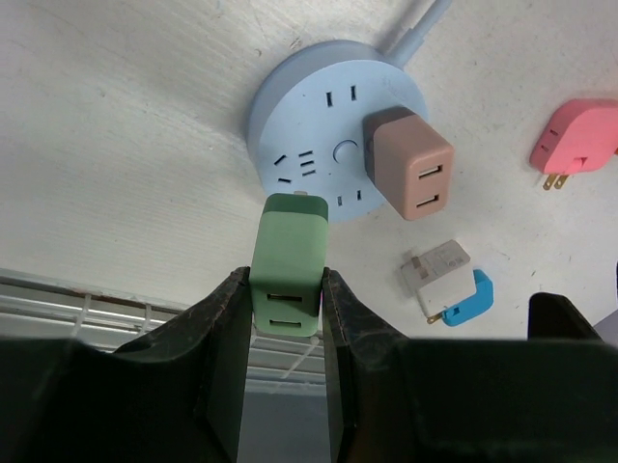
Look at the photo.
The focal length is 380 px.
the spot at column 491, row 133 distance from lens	10.6 in.
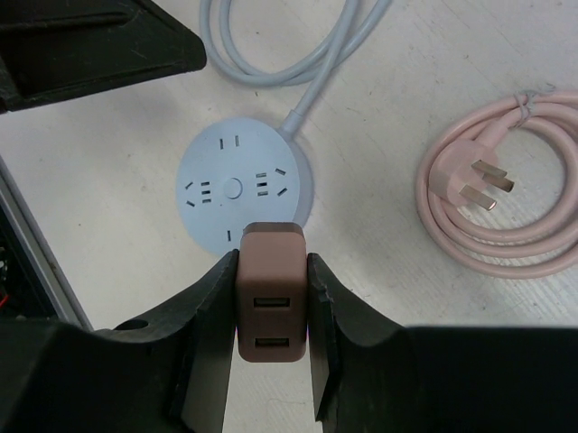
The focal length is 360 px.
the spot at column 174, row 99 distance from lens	11.9 in.
